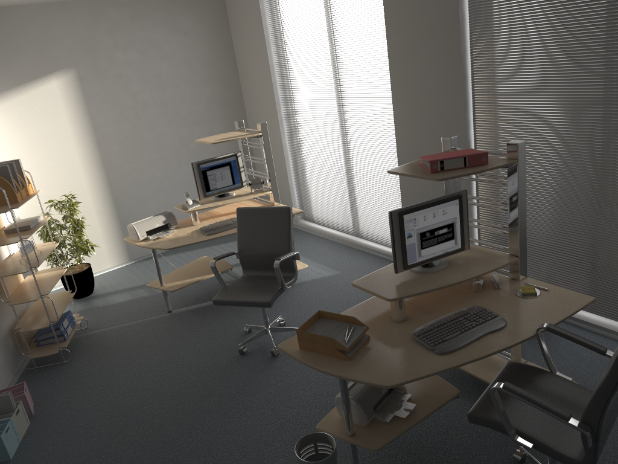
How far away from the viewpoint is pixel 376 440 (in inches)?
109

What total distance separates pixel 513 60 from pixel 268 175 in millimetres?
2494

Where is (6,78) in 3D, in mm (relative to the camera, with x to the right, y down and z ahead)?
(-3085, -1563, 5467)

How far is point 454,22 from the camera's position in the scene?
401cm

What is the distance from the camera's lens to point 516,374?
2679 mm

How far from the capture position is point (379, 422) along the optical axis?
289 centimetres

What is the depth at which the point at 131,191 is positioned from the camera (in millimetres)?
6423

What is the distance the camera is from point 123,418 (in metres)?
3.71

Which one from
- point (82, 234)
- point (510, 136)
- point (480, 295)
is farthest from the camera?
point (82, 234)

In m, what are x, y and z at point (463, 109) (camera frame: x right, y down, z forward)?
(1.21, -0.96, 4.19)

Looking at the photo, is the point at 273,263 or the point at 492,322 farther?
the point at 273,263

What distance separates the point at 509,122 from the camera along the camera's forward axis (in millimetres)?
3978

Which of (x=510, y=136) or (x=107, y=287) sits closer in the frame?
(x=510, y=136)

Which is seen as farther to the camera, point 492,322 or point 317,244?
point 317,244

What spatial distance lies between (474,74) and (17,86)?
4.52 meters

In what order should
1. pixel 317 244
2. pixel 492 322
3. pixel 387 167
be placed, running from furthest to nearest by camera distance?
1. pixel 317 244
2. pixel 387 167
3. pixel 492 322

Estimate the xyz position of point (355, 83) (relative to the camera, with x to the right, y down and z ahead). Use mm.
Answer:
(467, -1500, 5418)

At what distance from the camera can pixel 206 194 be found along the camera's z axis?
525 centimetres

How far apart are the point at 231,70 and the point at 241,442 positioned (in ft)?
16.1

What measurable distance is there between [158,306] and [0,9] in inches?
132

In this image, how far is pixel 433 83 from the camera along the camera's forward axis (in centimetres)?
436

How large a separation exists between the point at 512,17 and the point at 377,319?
2331 mm

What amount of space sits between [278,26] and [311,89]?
834mm
